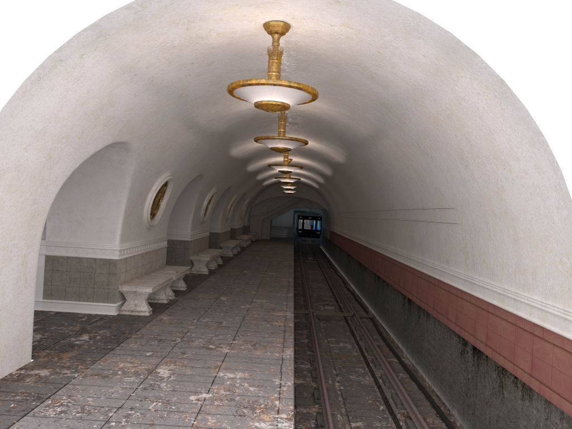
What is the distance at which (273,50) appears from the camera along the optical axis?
17.7 feet

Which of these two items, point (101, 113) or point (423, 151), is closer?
point (101, 113)

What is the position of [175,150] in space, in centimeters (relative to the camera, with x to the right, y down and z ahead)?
(-214, -123, 955)

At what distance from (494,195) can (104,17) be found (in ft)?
14.9

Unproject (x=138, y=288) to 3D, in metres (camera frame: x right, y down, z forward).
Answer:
(-2.60, 1.30, 8.73)

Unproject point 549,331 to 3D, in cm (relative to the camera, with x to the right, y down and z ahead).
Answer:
(258, 114, 484)

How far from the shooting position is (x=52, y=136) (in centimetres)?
533

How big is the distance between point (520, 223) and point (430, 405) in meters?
4.04

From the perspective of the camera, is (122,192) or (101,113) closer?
(101,113)

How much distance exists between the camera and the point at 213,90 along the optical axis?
25.1 ft

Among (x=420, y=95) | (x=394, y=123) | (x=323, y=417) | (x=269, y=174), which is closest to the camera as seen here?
(x=420, y=95)

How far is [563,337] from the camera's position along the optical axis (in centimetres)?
459

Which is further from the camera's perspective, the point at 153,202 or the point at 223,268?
the point at 223,268

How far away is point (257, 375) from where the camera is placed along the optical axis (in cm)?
592

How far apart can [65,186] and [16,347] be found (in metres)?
3.60

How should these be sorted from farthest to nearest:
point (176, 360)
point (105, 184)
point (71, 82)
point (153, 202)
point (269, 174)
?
1. point (269, 174)
2. point (153, 202)
3. point (105, 184)
4. point (176, 360)
5. point (71, 82)

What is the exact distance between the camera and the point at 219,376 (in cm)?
580

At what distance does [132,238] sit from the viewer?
30.8 feet

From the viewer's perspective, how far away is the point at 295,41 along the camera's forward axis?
19.4ft

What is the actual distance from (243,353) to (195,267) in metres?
8.32

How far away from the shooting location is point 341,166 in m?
15.2

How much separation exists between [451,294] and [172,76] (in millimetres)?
5295

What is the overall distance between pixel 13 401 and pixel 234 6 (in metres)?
4.39
